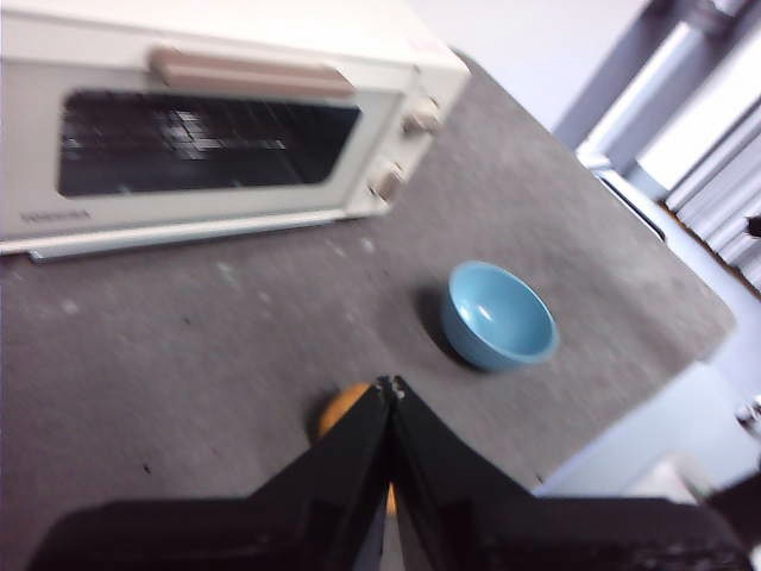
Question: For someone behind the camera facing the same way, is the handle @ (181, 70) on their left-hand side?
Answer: Yes

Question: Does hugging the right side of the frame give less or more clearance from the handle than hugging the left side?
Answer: More

